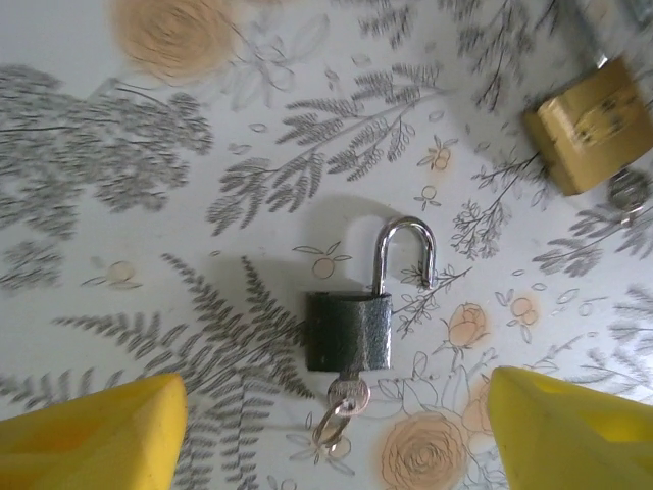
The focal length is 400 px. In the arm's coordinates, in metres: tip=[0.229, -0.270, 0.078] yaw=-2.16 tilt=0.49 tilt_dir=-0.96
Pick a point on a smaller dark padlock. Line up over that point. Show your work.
Smaller dark padlock: at (348, 324)
Spot straight below the gripper: (309, 342)
Offset right in the image ≈ 0.014 m
Offset up in the image ≈ 0.007 m
Image right, in the arm's axes = (cos(yaw), sin(yaw)) = (cos(-2.16), sin(-2.16)) = (-0.556, -0.831)
Image up, in the arm's axes = (-sin(yaw), cos(yaw)) = (0.831, -0.556)
Move = offset right * image right + offset up * image up = 0.014 * (-0.556, -0.831) + 0.007 * (0.831, -0.556) = (-0.002, -0.016) m
Goal = tip + move = (0.229, -0.270) + (-0.002, -0.016) = (0.227, -0.286) m
Distance to move = sqrt((-0.002)^2 + (-0.016)^2) = 0.016 m
Lined up before the move (within 0.02 m)? 0.016 < 0.02, so yes
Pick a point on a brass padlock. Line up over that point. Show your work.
Brass padlock: at (590, 130)
Spot straight below the gripper: (309, 342)
Offset right in the image ≈ 0.108 m
Offset up in the image ≈ 0.077 m
Image right, in the arm's axes = (cos(yaw), sin(yaw)) = (cos(-2.16), sin(-2.16)) = (-0.556, -0.831)
Image up, in the arm's axes = (-sin(yaw), cos(yaw)) = (0.831, -0.556)
Move = offset right * image right + offset up * image up = 0.108 * (-0.556, -0.831) + 0.077 * (0.831, -0.556) = (0.004, -0.133) m
Goal = tip + move = (0.229, -0.270) + (0.004, -0.133) = (0.233, -0.403) m
Distance to move = sqrt(0.004^2 + (-0.133)^2) = 0.133 m
Lined up before the move (within 0.02 m)? 0.133 >= 0.02, so no
